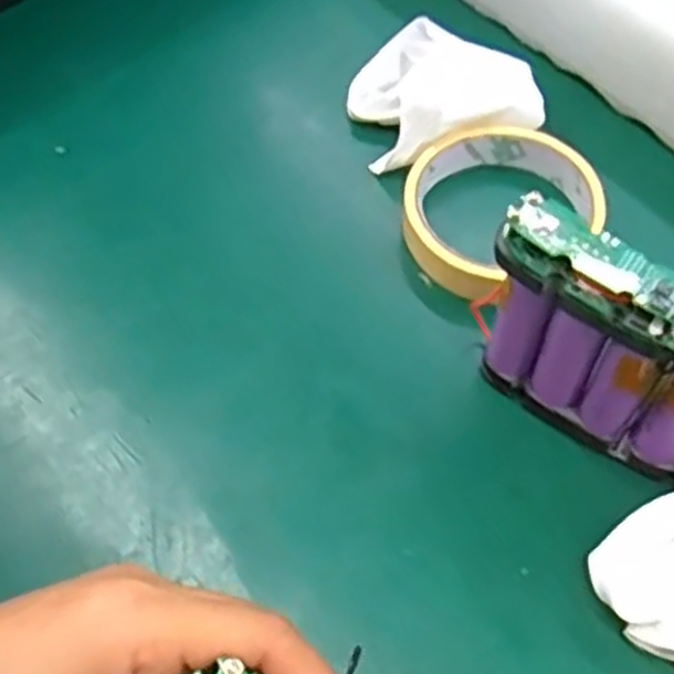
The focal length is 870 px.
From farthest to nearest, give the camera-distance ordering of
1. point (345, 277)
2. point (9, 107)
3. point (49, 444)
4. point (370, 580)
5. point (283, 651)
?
point (9, 107)
point (345, 277)
point (49, 444)
point (370, 580)
point (283, 651)

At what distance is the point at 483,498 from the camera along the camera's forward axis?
0.335m

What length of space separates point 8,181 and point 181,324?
0.117 metres

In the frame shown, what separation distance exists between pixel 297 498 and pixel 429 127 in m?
0.185

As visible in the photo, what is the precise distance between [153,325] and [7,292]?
0.067 m

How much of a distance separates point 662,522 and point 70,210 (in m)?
0.292

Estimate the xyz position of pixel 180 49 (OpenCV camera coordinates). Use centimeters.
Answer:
(-8.1, -14.9, 46.6)

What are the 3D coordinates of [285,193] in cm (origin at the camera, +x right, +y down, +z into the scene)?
(-2.5, -6.8, 42.6)

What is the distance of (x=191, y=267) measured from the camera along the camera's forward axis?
40.2 cm

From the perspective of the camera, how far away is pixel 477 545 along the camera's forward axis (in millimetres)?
323

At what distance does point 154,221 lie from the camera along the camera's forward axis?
16.26 inches

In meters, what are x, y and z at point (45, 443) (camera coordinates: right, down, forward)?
(-0.118, 0.044, 0.351)

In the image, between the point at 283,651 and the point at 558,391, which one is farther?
the point at 558,391

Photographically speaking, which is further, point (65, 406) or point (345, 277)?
point (345, 277)

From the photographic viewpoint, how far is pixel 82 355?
1.217ft

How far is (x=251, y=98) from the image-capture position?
45.0cm

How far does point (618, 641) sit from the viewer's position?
0.988 ft

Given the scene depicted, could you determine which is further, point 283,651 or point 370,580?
point 370,580

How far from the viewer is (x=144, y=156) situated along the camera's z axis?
1.418 ft

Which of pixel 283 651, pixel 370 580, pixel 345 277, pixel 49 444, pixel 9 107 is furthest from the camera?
pixel 9 107

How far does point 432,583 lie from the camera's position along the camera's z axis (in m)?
0.317

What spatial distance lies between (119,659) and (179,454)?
0.139 m

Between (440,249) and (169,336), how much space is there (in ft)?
0.409
